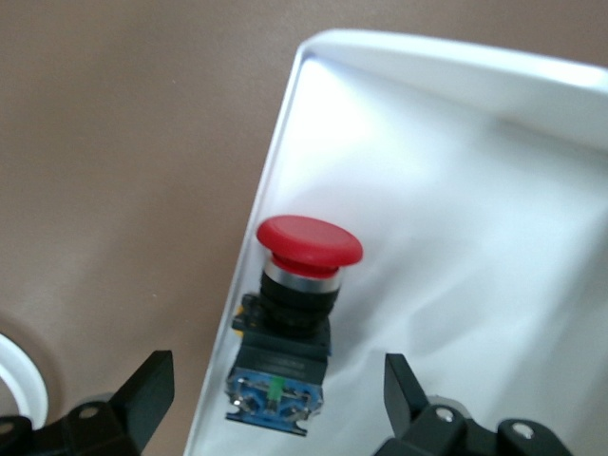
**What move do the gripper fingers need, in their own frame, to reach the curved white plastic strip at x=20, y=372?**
Left 246mm / down 88mm / forward 158mm

